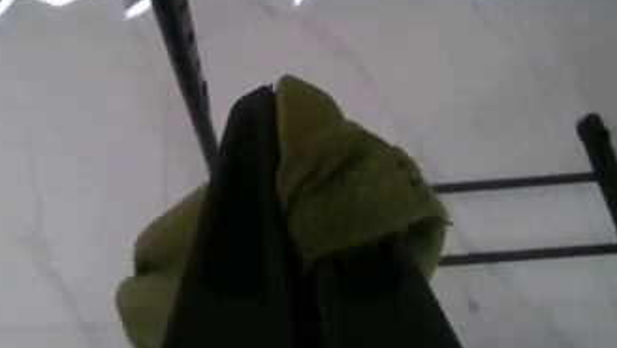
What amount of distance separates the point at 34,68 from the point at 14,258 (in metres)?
0.463

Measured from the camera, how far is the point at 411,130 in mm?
1312

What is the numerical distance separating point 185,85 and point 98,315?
2.028 feet

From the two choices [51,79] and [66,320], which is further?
[51,79]

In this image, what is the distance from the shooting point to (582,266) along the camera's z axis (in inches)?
47.05

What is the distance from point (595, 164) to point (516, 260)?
0.260 meters

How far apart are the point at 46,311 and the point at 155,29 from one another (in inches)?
26.76

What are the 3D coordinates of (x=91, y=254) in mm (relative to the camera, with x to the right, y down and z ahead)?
(-425, 159, 1167)

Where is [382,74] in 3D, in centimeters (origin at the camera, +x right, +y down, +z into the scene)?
(16.3, -22.3, 137.0)

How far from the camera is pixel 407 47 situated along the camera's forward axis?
1398mm

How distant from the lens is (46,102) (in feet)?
4.307

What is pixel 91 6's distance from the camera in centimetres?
142.5

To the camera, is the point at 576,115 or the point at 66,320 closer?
the point at 66,320

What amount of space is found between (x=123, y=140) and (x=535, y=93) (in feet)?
2.905

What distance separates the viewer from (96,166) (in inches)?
49.20

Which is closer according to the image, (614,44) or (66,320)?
(66,320)

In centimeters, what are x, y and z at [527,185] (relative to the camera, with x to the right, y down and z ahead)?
(42.3, 1.8, 126.1)

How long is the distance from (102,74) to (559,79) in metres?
1.007

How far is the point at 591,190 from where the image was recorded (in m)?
1.258

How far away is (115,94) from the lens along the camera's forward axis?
1.325m

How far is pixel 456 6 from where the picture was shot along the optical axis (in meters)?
1.446
